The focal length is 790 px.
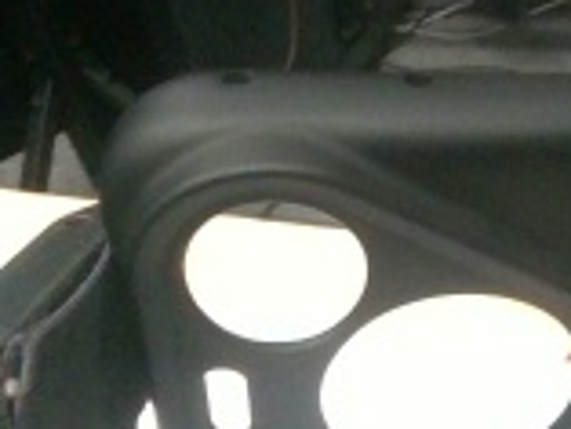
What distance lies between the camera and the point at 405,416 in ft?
1.234

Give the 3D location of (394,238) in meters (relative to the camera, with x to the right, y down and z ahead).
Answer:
(0.011, 0.002, 0.077)

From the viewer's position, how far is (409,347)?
1.367ft

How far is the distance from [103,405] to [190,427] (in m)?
0.011

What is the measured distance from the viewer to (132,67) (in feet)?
5.261

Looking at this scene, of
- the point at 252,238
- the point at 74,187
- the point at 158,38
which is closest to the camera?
the point at 252,238

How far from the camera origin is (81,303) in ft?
0.262

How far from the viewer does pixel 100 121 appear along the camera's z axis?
164.5 cm

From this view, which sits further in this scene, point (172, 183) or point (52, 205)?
point (52, 205)

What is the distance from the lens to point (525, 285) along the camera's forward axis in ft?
0.258

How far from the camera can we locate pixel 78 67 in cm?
158.7

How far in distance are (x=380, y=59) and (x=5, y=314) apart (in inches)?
75.12

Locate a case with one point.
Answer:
[474, 310]

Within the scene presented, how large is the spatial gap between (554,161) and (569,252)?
0.010m

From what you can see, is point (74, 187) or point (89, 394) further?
point (74, 187)

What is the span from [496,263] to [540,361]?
1.104 feet

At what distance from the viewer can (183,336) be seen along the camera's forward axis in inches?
3.37

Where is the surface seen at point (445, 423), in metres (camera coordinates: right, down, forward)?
(0.076, 0.099, 0.367)
